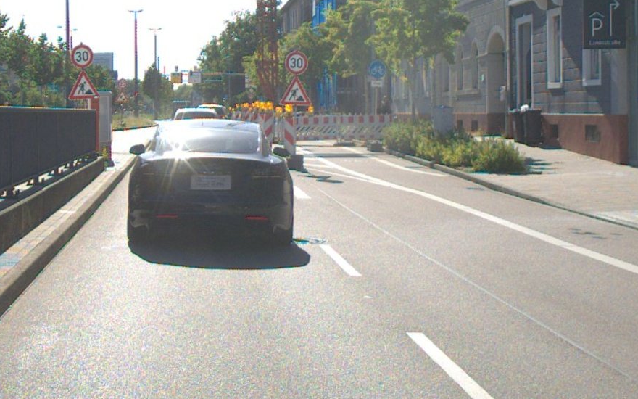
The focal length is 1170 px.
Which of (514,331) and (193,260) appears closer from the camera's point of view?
(514,331)

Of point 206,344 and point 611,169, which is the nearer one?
point 206,344

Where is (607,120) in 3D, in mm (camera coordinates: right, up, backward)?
(7775, 2065, -32482)

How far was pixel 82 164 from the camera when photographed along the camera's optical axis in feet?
72.7

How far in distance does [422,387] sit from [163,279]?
14.7ft

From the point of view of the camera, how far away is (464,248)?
14.3 metres

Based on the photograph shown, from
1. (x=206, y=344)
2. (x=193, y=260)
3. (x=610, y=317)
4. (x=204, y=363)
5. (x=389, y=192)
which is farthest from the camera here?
(x=389, y=192)

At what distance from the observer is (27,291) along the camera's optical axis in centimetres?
974

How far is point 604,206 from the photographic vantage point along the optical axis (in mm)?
20679

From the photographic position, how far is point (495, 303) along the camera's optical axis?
32.9 feet

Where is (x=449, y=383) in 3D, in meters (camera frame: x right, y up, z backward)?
(0.74, -1.00, -6.94)

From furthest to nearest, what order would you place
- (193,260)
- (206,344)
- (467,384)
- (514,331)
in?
(193,260), (514,331), (206,344), (467,384)

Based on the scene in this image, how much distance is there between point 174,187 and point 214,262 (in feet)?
3.59

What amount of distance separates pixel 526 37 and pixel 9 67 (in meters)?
31.7

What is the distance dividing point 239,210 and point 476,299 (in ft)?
11.4

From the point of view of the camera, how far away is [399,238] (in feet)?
50.2

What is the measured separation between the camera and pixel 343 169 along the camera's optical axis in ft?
101

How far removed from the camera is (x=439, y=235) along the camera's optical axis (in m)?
15.9

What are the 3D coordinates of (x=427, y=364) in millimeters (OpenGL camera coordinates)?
(673, -982, -7519)

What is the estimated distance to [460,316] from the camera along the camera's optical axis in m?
9.37

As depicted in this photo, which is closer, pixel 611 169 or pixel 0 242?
pixel 0 242

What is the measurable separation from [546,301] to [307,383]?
4.03 m

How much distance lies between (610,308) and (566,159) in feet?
74.5
